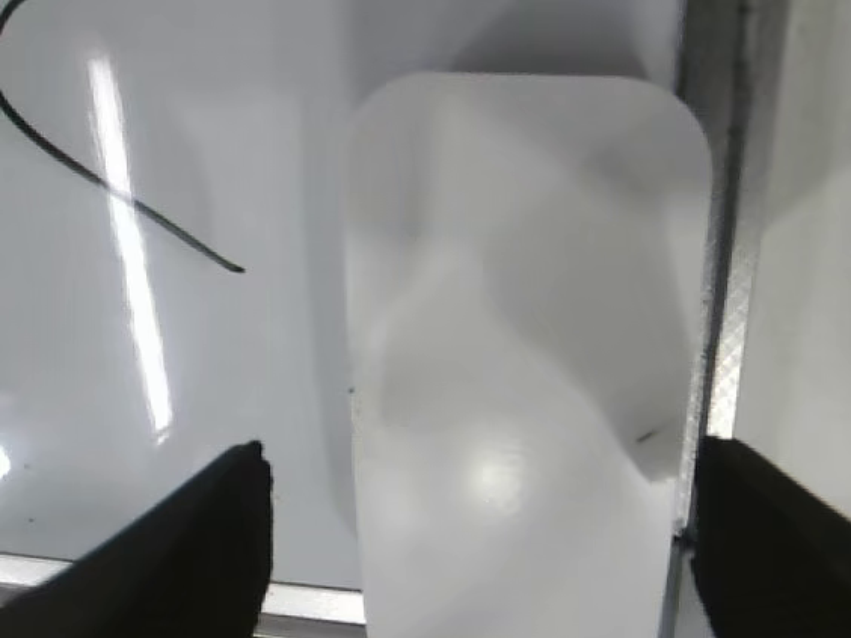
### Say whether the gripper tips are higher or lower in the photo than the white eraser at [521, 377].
In the photo, the gripper tips appear lower than the white eraser at [521, 377].

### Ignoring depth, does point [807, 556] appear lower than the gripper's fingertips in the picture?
Yes.

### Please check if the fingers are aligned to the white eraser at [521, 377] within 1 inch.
yes

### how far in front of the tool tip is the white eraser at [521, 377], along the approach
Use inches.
Around 0.7 inches to go.

